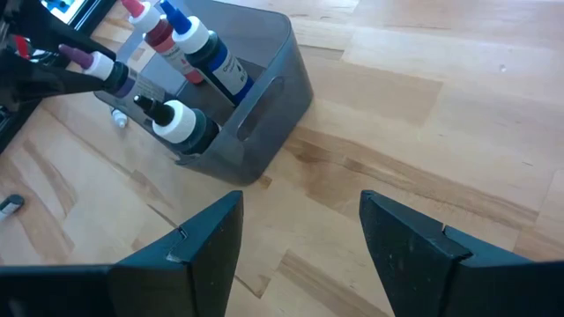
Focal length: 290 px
(1) find the forward offset of the red-tipped bottle at column 145, row 18 from the fingertips along the gripper's axis
Give it in metres. Digits only.
Solution: 0.201
(2) Horizontal alignment with the red-tipped bottle at column 145, row 18 requires moving which way, left or right?
Solution: left
(3) In the end effector frame, what up/down move lines me up with the red-tipped bottle at column 145, row 18 in metres?
Solution: up 0.084
